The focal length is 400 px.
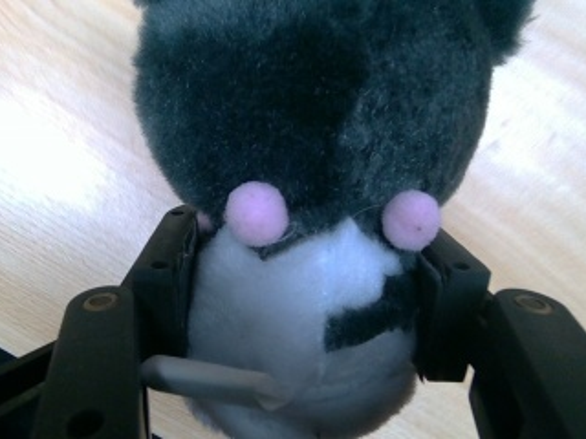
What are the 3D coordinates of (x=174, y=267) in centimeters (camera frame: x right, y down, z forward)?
(-2.2, 0.9, 7.3)

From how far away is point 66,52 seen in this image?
0.14 m

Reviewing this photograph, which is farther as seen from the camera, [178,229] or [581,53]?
[581,53]

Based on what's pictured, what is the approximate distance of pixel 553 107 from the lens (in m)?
0.16

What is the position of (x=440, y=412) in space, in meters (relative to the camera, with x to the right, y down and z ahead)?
(0.063, 0.084, 0.178)

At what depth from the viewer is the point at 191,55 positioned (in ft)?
0.21

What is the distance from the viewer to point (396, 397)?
0.261ft

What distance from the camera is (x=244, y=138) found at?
66 millimetres

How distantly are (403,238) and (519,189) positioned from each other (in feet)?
0.38

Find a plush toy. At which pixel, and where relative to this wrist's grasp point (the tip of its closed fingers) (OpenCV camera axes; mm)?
[312,108], offset (4, -24, -50)

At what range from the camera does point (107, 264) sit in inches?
6.05

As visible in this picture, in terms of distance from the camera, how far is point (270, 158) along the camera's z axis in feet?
0.22

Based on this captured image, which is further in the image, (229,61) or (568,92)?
(568,92)

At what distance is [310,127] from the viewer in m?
0.06

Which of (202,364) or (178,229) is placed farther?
(178,229)

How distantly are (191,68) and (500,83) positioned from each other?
13.4cm

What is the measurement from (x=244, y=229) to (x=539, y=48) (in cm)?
14.9

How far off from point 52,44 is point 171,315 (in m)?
0.12
